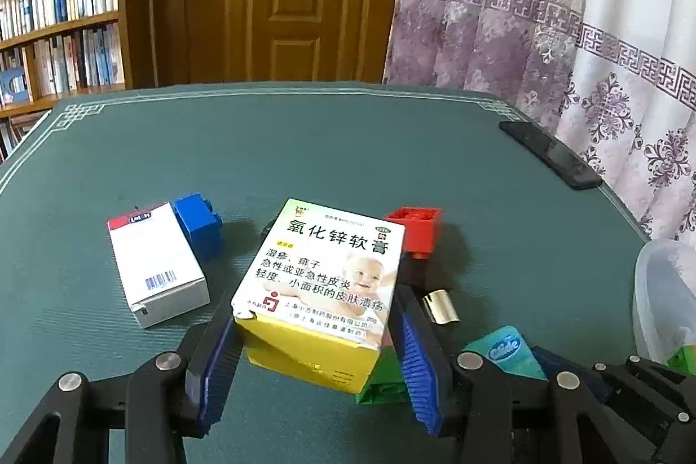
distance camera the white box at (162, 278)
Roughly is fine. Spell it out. one hundred seventy-six millimetres
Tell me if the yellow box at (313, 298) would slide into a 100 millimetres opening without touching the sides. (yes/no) yes
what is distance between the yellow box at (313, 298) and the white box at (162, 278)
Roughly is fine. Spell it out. one hundred fourteen millimetres
